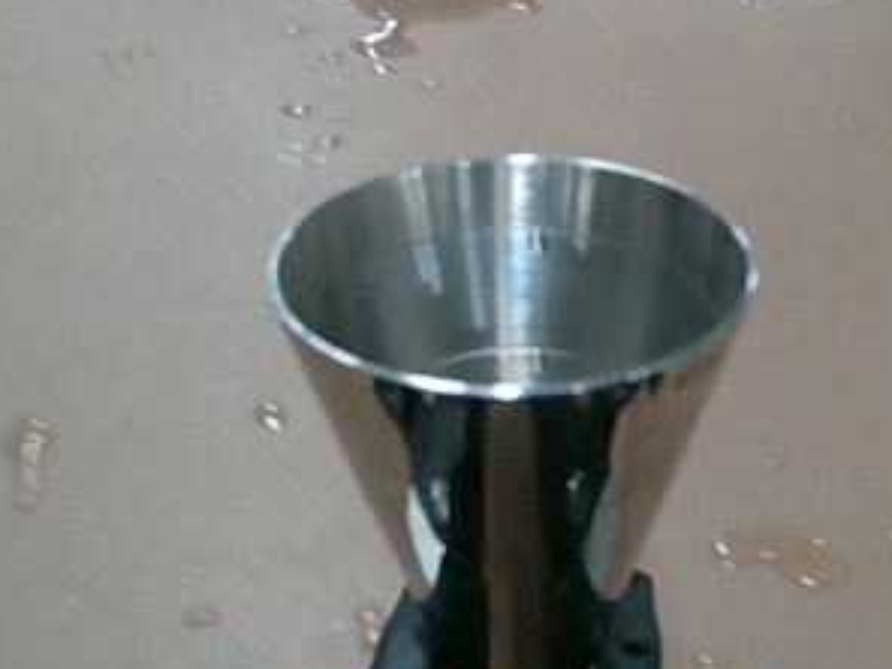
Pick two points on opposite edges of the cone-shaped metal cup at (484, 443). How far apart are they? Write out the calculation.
Actual span ≈ 3.5 cm
Edges: (308, 379), (656, 506)
Apparent span = sqrt((656 - 308)^2 + (506 - 379)^2) = 370 px
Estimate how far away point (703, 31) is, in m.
0.503
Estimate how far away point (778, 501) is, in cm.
26.8
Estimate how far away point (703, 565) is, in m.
0.251
